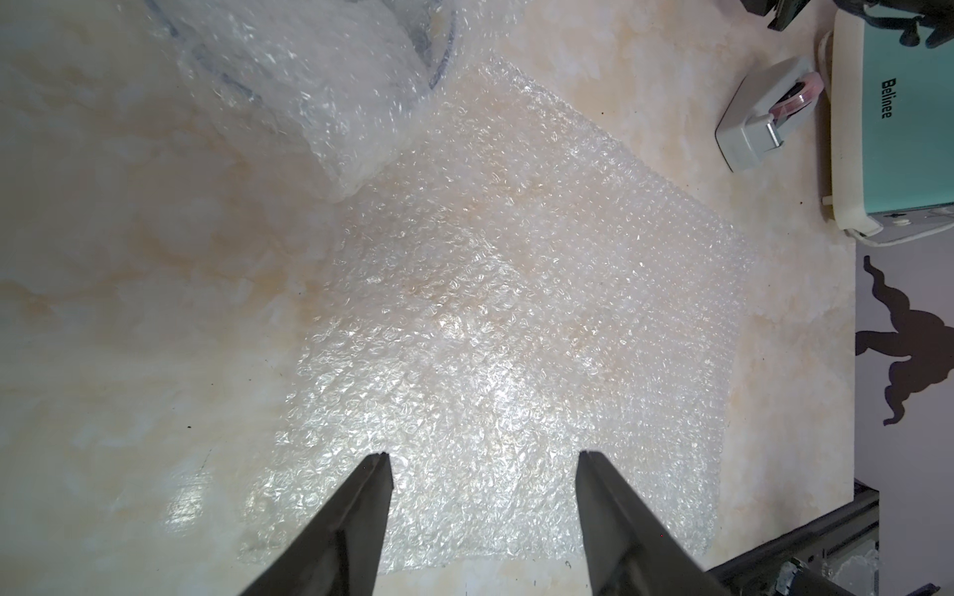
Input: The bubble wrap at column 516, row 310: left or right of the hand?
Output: right
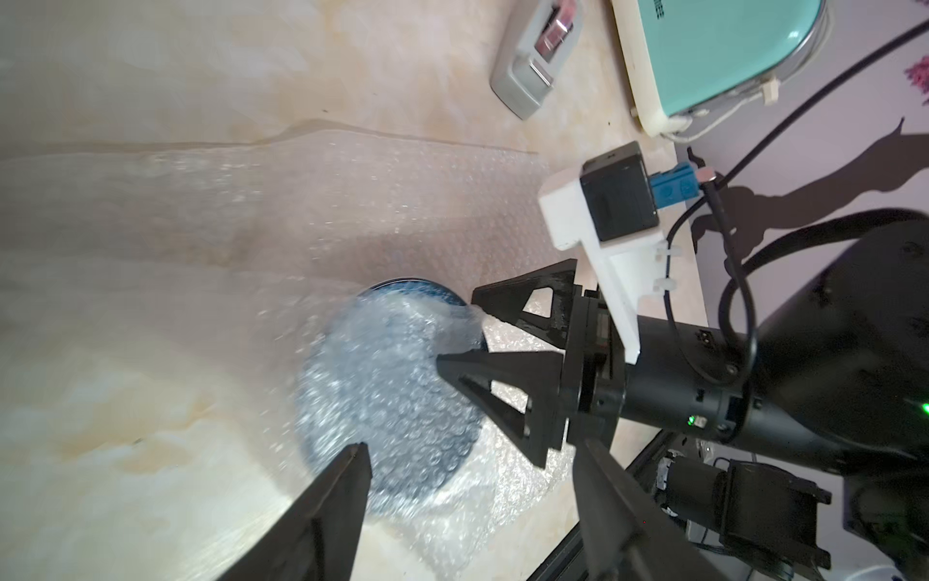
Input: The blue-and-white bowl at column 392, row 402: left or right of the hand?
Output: left
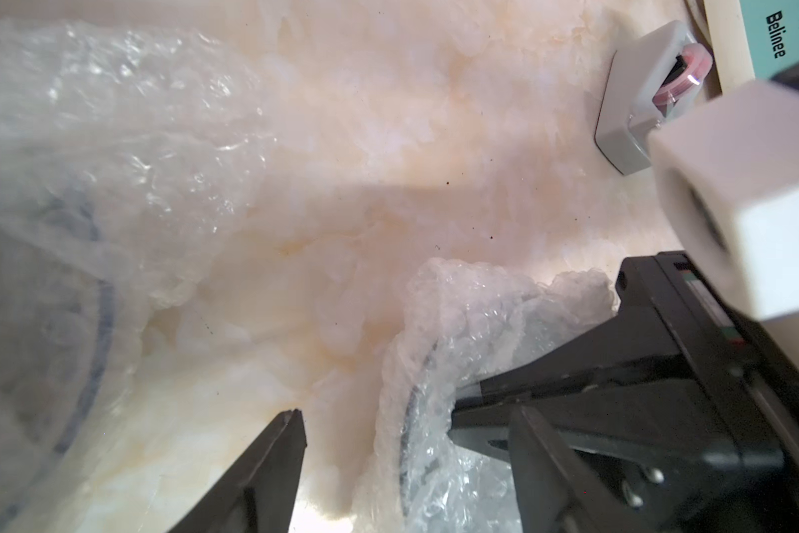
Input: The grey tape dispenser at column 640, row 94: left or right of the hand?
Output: right
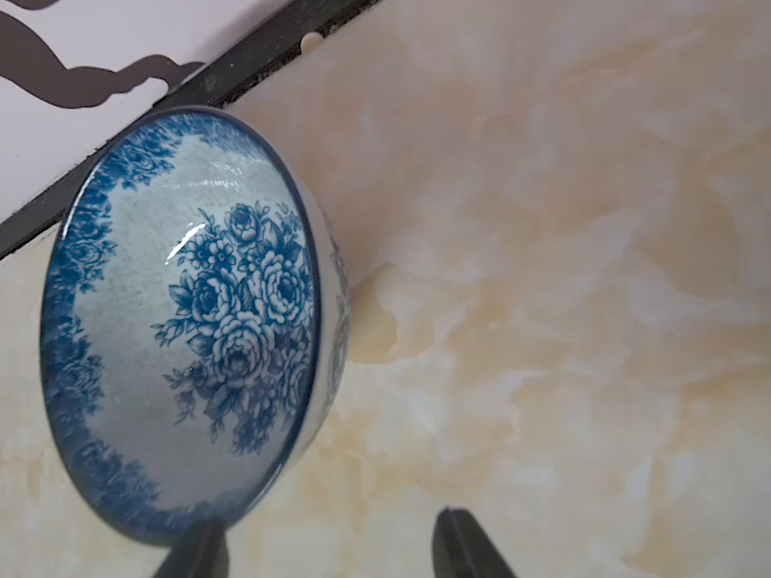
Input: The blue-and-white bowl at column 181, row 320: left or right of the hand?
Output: left
